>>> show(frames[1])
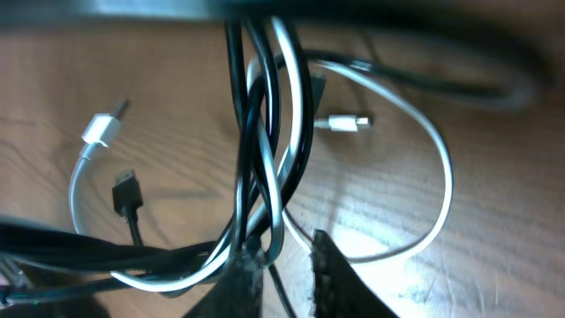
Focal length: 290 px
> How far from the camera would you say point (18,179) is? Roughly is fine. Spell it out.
forty-seven centimetres
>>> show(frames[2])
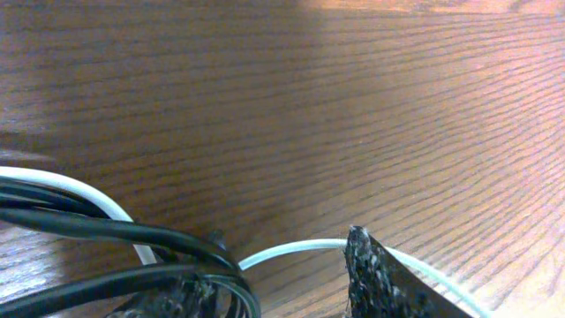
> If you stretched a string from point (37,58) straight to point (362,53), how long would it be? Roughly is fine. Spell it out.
twelve centimetres
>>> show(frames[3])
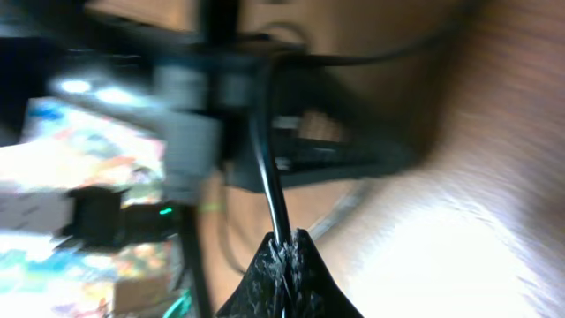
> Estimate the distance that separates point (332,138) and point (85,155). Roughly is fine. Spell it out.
one hundred seven centimetres
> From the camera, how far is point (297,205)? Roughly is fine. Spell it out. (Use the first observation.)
twenty centimetres
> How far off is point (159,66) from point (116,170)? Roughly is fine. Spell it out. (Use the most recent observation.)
one hundred five centimetres
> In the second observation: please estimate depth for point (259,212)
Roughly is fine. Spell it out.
eleven centimetres
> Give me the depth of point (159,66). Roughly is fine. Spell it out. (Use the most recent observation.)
twelve centimetres
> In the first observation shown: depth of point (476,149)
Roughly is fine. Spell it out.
fourteen centimetres
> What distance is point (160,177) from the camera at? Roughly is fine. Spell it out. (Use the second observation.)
nine centimetres
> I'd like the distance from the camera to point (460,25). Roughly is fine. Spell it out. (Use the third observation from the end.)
fourteen centimetres
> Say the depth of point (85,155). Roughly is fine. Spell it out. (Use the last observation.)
ninety-five centimetres
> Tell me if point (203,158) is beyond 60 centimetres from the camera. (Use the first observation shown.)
no
